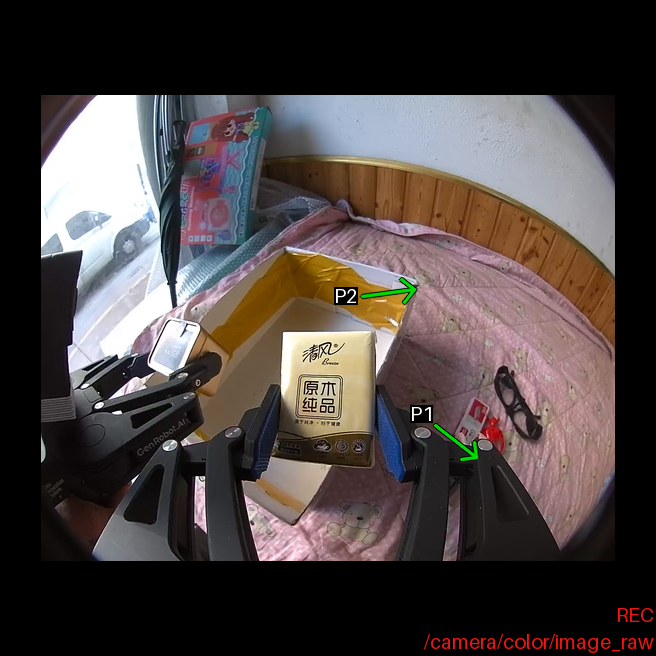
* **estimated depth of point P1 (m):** 0.057
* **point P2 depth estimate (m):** 0.274
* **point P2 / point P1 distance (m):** 0.249
